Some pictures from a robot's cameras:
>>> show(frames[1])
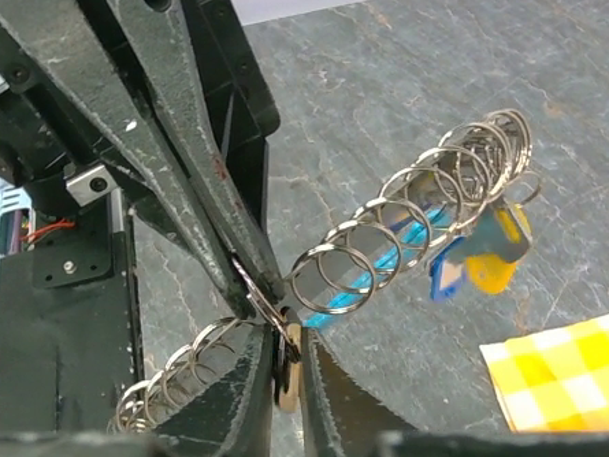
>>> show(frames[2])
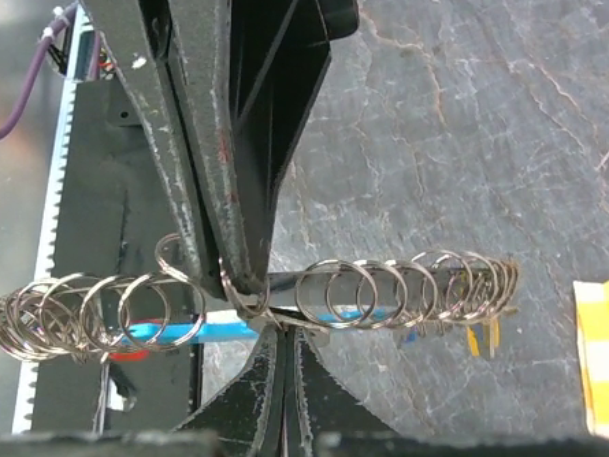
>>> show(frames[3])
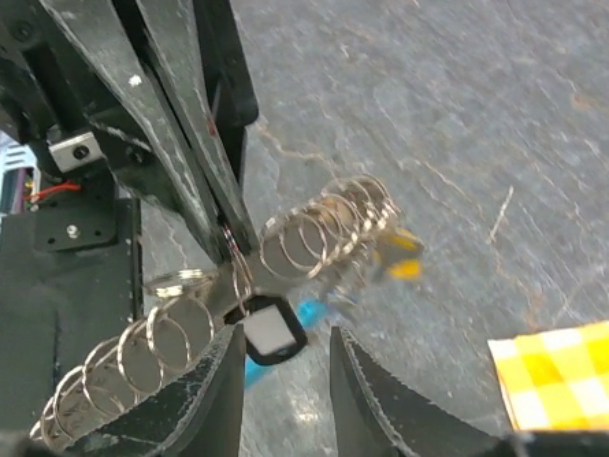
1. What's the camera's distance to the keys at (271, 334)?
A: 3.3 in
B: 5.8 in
B
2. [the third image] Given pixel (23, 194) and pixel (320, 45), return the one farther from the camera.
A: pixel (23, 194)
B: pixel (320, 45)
B
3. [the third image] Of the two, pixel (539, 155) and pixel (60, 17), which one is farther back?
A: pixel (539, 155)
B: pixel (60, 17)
A
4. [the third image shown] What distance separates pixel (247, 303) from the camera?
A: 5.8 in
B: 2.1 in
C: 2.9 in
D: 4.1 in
A
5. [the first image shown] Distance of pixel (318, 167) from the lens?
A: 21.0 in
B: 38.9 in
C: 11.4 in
A
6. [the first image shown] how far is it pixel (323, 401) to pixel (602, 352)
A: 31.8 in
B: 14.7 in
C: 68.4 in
B
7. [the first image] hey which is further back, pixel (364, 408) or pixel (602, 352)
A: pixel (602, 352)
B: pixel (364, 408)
A
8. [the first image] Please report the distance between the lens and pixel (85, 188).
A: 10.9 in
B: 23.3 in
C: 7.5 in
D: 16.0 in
C
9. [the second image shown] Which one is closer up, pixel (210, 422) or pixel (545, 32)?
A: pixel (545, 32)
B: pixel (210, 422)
B
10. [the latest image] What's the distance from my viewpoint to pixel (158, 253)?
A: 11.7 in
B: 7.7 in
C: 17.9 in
C
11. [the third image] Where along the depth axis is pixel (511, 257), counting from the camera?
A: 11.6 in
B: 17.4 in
B
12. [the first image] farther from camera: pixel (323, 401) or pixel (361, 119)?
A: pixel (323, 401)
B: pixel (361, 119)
B
